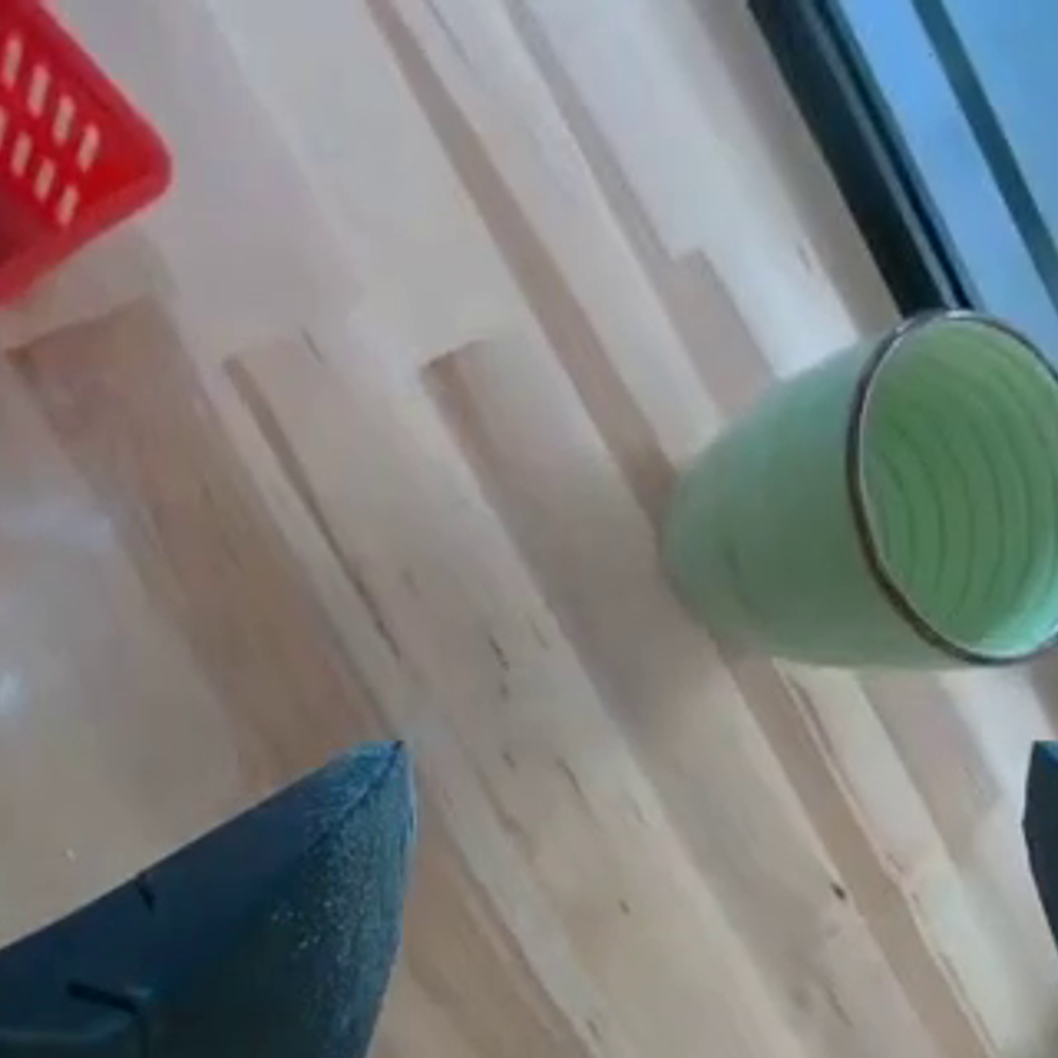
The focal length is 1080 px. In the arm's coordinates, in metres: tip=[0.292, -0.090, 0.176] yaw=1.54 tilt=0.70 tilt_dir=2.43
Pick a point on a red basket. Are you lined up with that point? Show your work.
Red basket: pixel (61, 130)
Going straight down, the gripper lands at: (321, 776)
Gap right in the picture ≈ -0.071 m
Gap up in the picture ≈ 0.137 m
Picture right, in the arm's axes = (cos(yaw), sin(yaw)) = (cos(1.54), sin(1.54)) = (0.031, 1.000)
Picture up, in the arm's axes = (-sin(yaw), cos(yaw)) = (-1.000, 0.031)
Move = gap right * picture right + gap up * picture up = -0.071 * (0.031, 1.000) + 0.137 * (-1.000, 0.031) = (-0.139, -0.067) m
Target = tip + move = (0.292, -0.090) + (-0.139, -0.067) = (0.153, -0.157) m
Distance to move = sqrt((-0.139)^2 + (-0.067)^2) = 0.154 m
Lined up (within 0.02 m)? 0.154 >= 0.02, so no
